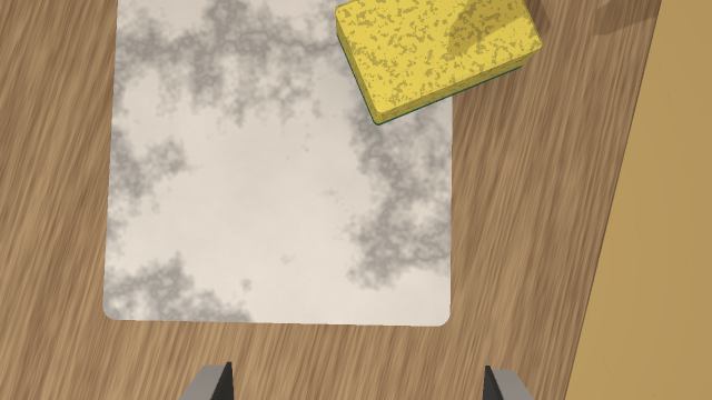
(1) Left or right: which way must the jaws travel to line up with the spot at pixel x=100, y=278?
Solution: left
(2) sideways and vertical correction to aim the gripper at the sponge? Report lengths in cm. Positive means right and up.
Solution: (+3.9, +5.8)
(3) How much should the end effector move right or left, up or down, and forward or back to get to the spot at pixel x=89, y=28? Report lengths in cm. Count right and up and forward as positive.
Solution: (-17.2, +7.0, +26.7)
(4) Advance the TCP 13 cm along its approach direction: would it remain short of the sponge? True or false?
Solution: True.
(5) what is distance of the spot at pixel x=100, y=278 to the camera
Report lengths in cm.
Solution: 32.8
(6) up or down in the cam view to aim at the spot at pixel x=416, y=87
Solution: up
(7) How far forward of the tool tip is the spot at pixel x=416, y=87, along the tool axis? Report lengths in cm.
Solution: 21.8
